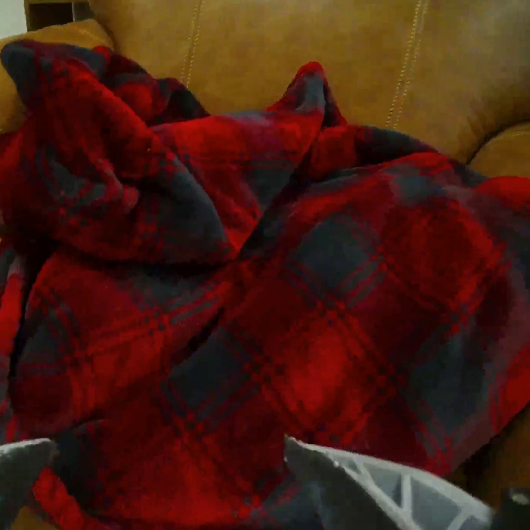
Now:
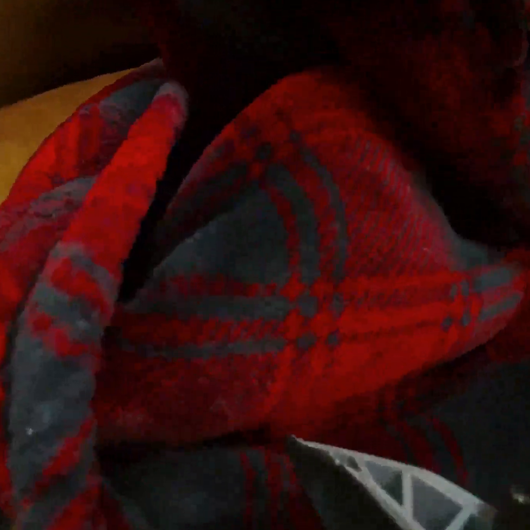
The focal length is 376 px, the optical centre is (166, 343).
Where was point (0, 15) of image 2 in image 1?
out of view
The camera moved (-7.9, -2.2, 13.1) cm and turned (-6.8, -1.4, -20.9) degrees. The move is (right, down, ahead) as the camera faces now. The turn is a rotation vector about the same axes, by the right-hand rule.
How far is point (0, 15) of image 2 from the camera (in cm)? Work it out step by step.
Same point in image 1: out of view, so can't triangulate
Depth ≈ 18.3 cm
